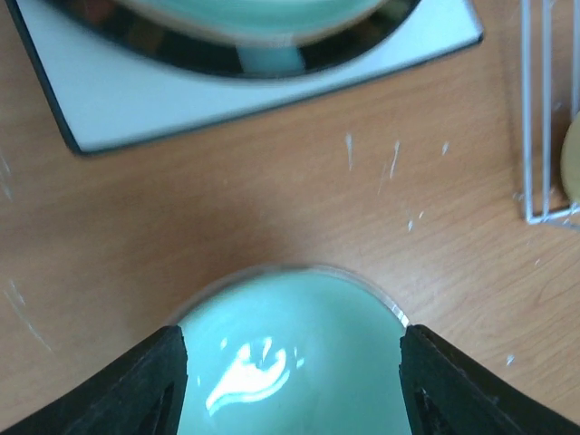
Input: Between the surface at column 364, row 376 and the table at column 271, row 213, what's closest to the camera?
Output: the surface at column 364, row 376
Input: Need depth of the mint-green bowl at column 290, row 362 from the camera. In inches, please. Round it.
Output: around 7 in
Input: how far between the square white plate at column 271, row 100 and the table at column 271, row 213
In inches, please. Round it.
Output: around 2 in
